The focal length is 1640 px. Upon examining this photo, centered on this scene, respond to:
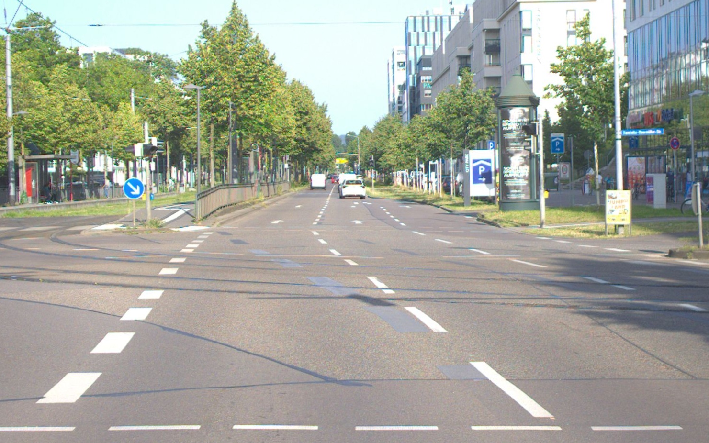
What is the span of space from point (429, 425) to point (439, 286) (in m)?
11.6

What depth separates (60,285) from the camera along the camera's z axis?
22.2 m

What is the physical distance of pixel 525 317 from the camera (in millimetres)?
16564

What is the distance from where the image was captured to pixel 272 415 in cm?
1006

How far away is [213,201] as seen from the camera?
5375 cm

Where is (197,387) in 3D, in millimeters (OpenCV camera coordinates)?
(-1101, 1162, 11522)

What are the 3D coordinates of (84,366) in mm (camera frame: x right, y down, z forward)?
(-2106, 1124, 12800)

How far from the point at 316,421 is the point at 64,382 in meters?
2.63

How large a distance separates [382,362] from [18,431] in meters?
3.99

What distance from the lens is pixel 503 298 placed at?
19.3 meters

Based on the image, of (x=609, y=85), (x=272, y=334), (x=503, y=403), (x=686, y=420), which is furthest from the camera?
(x=609, y=85)

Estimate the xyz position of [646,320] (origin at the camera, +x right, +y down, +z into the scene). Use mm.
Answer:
(2884, 970, 16216)

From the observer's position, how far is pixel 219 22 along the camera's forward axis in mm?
67075

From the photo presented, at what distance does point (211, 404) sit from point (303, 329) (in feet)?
16.3

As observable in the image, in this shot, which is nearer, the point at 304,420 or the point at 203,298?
the point at 304,420

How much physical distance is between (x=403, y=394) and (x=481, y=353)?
2.49 metres

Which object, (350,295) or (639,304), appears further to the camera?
(350,295)

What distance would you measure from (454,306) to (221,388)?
6627mm

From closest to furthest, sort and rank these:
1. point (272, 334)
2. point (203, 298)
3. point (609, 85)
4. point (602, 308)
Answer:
point (272, 334) < point (602, 308) < point (203, 298) < point (609, 85)

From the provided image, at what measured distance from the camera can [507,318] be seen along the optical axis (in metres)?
16.5

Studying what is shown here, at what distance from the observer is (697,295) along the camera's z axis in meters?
19.7

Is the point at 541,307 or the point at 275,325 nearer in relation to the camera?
the point at 275,325

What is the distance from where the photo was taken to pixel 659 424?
32.3ft
